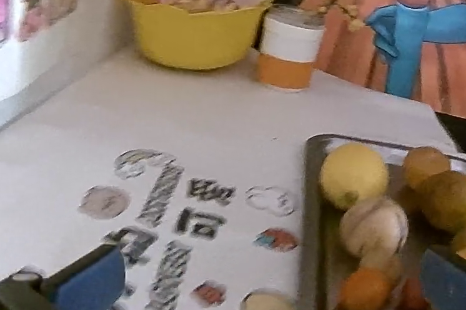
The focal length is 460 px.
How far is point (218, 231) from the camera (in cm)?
31.7
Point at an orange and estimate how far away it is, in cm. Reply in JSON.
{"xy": [367, 291], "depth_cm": 25.8}
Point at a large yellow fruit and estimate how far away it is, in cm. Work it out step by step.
Position in the image: (353, 173)
Endpoints: (320, 187), (383, 161)
Span in pixels = sqrt((383 - 320)^2 + (187 - 161)^2) = 68 px
True span: about 5.5 cm
Depth = focal length * true span / span in pixels = 460 * 5.5 / 68 = 37.2 cm
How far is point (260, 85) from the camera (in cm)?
62.7
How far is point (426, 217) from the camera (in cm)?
36.9
